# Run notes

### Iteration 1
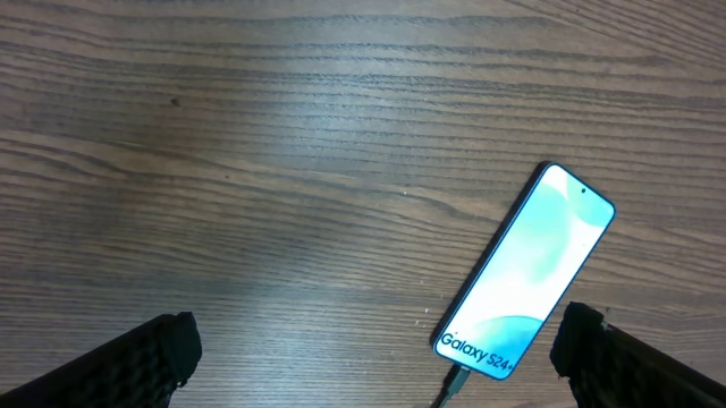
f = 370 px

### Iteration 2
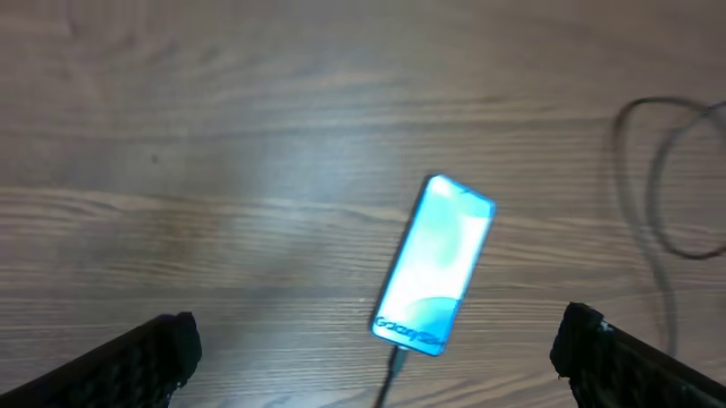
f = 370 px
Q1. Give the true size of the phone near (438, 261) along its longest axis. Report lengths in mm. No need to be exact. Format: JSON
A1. {"answer_mm": 157}

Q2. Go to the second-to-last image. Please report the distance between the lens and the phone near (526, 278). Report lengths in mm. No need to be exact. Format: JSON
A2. {"answer_mm": 262}

